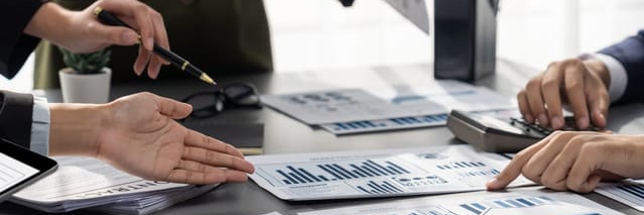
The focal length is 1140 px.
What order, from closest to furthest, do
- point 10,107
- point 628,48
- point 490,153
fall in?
point 10,107 → point 490,153 → point 628,48

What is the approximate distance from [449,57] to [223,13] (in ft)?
1.49

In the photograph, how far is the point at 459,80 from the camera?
212 cm

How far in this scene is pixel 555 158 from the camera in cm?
136

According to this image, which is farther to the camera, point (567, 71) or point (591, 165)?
point (567, 71)

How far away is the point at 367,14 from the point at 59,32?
198 centimetres

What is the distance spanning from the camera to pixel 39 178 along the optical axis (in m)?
1.10

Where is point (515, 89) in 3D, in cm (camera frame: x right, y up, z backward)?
(35, 3, -206)

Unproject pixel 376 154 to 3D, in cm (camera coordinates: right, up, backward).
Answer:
(7, -6, -154)

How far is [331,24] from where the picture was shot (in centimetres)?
358

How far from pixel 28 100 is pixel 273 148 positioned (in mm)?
411

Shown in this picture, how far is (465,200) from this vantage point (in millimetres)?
1320

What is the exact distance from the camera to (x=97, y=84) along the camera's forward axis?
1.77m

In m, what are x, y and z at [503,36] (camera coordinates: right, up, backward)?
(0.61, 0.24, -3.86)

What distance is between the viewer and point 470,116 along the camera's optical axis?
1.62 meters

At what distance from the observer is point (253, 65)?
225 centimetres

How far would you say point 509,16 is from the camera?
385 centimetres

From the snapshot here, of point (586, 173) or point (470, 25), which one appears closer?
point (586, 173)

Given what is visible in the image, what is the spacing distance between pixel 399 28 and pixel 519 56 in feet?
1.44

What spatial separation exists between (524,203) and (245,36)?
105 cm

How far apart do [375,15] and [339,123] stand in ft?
6.29

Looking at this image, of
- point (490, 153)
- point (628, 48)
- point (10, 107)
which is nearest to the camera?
point (10, 107)

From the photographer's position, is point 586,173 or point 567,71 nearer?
point 586,173
